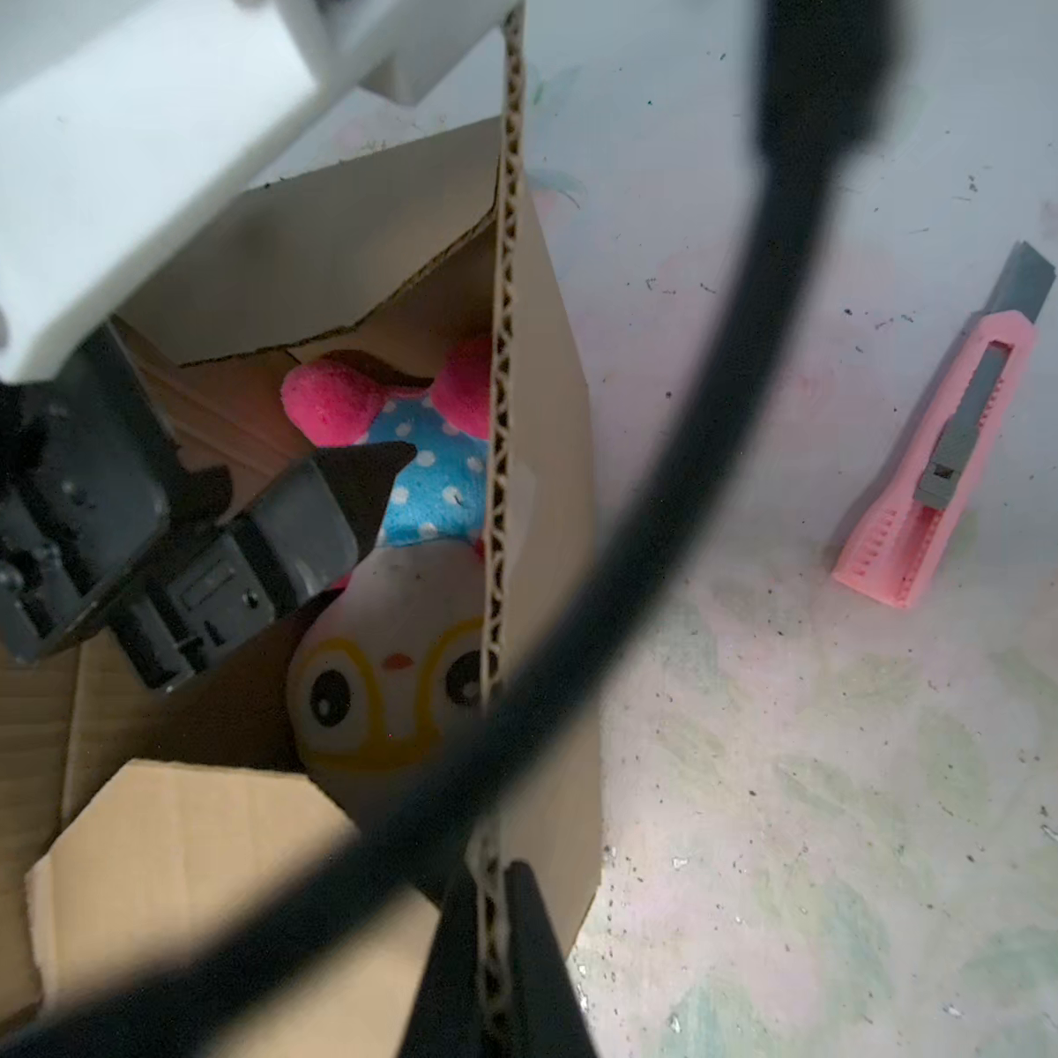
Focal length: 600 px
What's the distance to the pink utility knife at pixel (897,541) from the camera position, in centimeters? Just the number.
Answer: 27.1
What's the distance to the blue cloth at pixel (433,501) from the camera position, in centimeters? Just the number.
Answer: 24.6
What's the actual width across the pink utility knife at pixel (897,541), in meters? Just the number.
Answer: 0.033
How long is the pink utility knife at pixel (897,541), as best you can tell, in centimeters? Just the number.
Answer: 17.8
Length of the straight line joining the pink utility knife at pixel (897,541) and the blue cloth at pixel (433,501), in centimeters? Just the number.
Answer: 21.0
